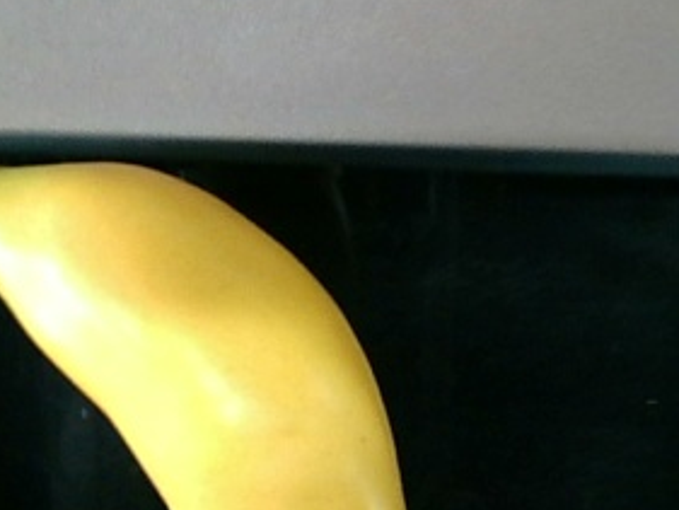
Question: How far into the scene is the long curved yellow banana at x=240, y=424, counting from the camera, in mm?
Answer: 132mm

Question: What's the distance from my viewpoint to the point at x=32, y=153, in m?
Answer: 0.164m

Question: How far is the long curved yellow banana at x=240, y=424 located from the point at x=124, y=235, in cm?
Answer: 3.1cm

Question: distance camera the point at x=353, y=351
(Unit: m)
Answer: 0.140m

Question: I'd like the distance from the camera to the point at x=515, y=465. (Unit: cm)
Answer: 28.9cm

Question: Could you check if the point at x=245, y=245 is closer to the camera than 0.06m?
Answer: no

